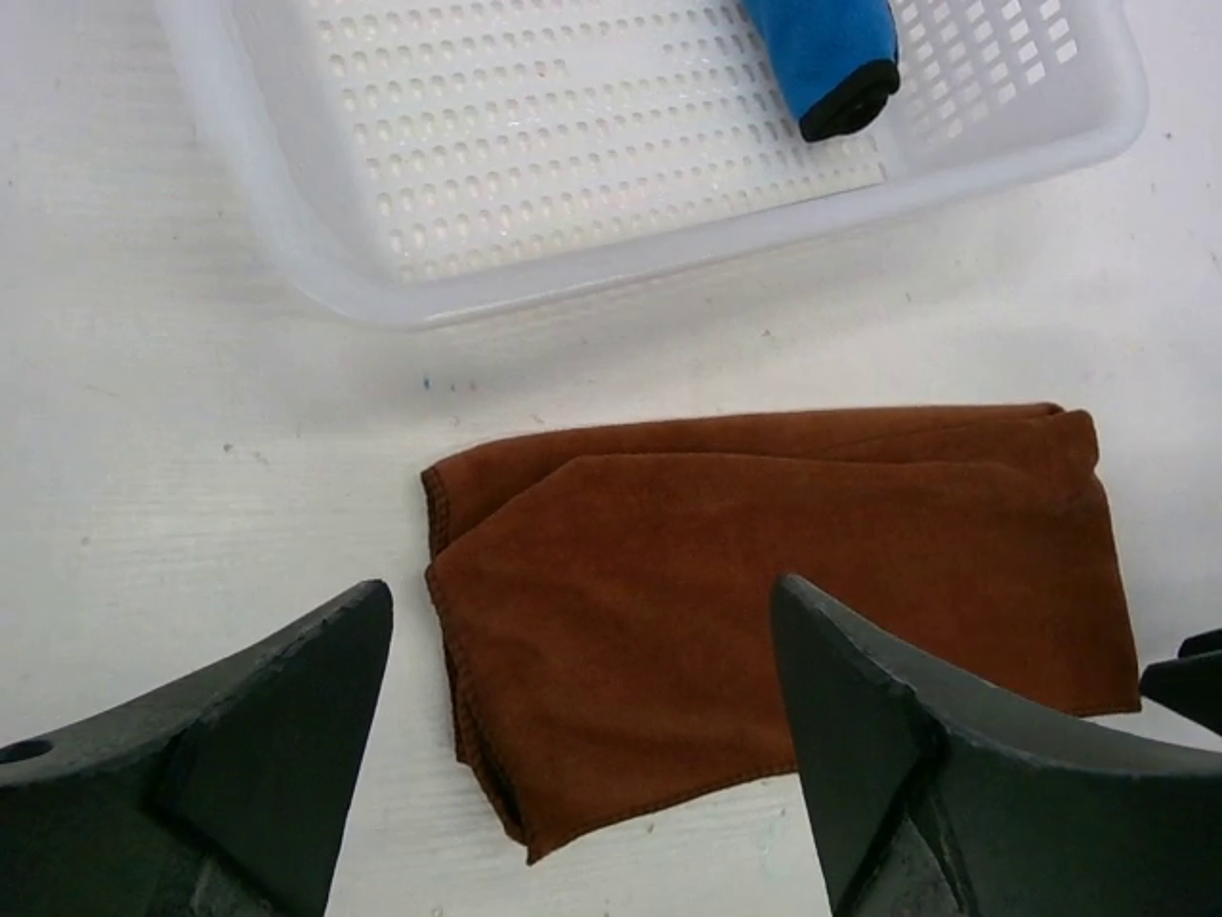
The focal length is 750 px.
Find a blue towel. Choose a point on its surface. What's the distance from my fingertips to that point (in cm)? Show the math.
Where the fingertips would meet: at (582, 587), depth ≈ 14.8 cm
Blue towel: at (833, 48), depth ≈ 32.8 cm
Forward = object depth - fingertip depth = 32.8 - 14.8 = 18.0 cm
Right of the fingertips ≈ 10.1 cm
Down from the fingertips ≈ -20.9 cm
Total distance = sqrt(forward^2 + right^2 + down^2) = sqrt(18.0^2 + 10.1^2 + (-20.9)^2) = 29.4 cm
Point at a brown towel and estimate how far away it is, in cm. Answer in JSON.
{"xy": [608, 558], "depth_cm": 29.7}
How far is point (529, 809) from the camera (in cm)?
27.1
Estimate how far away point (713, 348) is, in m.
0.343
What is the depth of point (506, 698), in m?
0.276
